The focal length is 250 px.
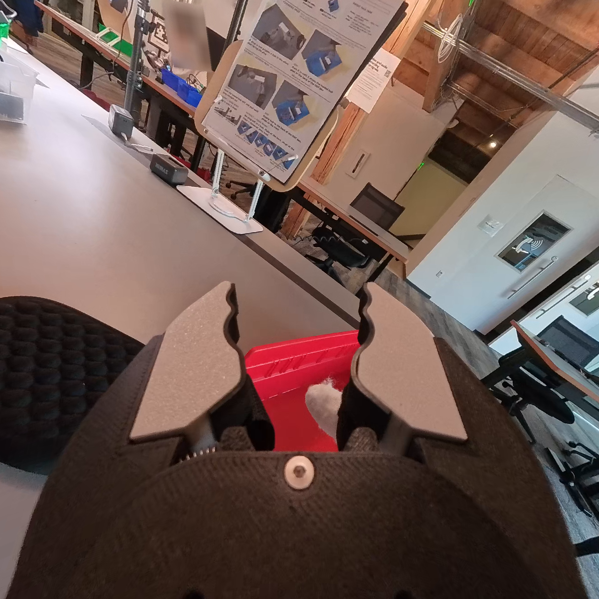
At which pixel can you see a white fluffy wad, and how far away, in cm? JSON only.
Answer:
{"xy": [324, 398], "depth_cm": 15.5}

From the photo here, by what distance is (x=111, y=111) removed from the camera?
72.9cm

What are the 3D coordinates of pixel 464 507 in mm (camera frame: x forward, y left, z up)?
(45, -30, -38)

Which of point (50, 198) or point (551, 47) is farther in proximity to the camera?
point (551, 47)

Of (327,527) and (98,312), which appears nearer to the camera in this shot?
(327,527)

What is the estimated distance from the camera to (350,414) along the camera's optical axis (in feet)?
0.263

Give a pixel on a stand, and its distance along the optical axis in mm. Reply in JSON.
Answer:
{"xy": [291, 84], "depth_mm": 581}

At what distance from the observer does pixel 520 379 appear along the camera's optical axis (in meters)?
2.101

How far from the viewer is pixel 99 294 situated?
1.034 feet

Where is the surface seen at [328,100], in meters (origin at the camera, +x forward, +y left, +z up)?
(0.564, -0.065, 0.446)

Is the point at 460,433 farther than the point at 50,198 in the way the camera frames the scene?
No

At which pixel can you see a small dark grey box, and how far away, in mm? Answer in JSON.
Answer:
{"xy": [168, 170], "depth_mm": 659}

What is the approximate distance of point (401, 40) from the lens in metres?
2.147

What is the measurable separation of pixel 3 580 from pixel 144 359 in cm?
19.7

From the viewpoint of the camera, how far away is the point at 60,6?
4173 millimetres

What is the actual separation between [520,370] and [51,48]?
284.75 inches

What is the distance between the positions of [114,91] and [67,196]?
4.662 metres

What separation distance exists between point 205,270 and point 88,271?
0.175 m

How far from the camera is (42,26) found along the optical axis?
312.6 cm

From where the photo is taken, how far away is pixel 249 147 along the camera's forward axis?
61.9cm
